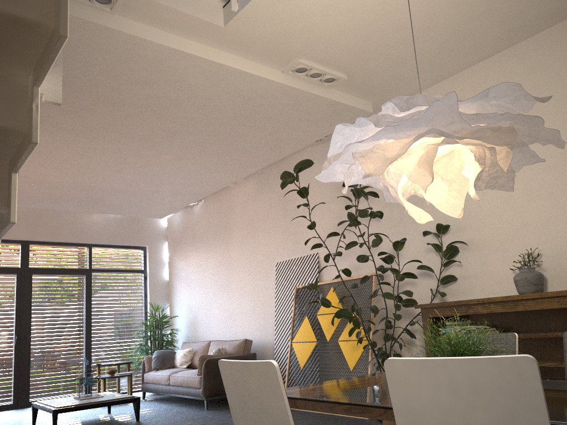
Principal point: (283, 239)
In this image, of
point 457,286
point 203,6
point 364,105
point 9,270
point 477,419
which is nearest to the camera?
point 477,419

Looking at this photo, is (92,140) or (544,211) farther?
(92,140)

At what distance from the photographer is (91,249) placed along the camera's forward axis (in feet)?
31.4

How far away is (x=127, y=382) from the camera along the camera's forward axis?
28.7 feet

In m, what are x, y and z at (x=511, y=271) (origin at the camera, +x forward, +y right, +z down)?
(4.60, 2.14, 0.30)

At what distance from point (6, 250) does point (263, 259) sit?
4.71 m

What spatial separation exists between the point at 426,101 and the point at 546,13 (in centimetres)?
328

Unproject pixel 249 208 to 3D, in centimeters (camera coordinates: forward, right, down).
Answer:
(811, -56, -52)

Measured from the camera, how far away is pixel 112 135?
19.1 ft

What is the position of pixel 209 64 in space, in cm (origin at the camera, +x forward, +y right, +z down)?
(444, -67, -158)

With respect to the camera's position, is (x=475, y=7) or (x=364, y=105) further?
(x=364, y=105)

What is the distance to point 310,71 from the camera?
193 inches

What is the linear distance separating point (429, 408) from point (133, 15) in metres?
3.72

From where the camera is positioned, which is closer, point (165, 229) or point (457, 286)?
point (457, 286)

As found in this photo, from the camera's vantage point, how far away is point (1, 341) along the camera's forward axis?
841 centimetres

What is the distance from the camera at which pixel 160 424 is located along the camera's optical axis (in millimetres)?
5865

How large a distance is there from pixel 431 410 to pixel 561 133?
382 cm

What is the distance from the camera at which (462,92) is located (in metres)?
5.12

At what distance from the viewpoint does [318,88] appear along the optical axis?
5.18 meters

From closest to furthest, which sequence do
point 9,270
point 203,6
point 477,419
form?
point 477,419 → point 203,6 → point 9,270

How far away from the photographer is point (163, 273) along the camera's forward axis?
405 inches

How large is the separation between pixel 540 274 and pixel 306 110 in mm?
2930

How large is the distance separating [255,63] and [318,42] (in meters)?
0.64
